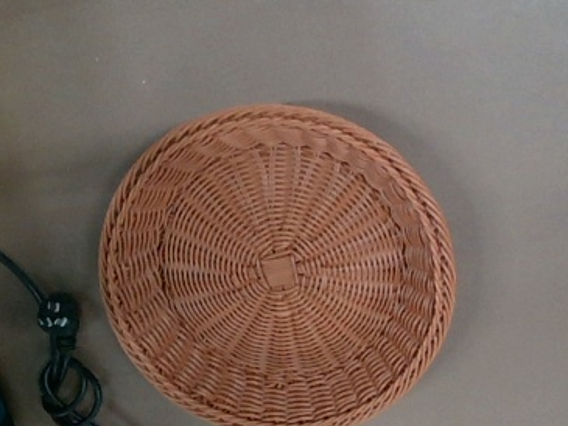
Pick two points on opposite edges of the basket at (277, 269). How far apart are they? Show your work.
Physical size ≈ 29.1 cm
Edge pixels: (100, 270), (455, 270)
Size in pixels = 455 - 100 = 355 px
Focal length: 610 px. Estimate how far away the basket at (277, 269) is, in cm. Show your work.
Distance from the camera = focal length · physical size / size in pixels = 610 · 29.1 / 355 = 50.0 cm
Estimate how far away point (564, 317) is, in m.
0.543
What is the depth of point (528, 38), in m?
0.469
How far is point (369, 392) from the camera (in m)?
0.527
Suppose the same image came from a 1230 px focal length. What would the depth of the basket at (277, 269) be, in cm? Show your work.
Distance from the camera = focal length · physical size / size in pixels = 1230 · 29.1 / 355 = 100.8 cm
